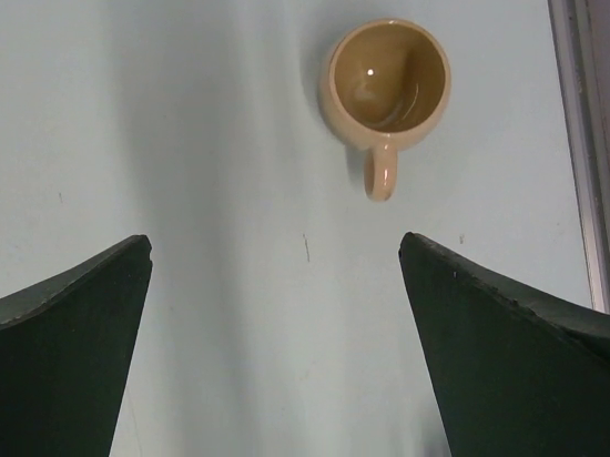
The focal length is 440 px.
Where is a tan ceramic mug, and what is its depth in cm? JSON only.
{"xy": [385, 82], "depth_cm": 38.0}
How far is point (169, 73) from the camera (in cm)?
40.6
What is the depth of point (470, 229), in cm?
38.6
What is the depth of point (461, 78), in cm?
38.8
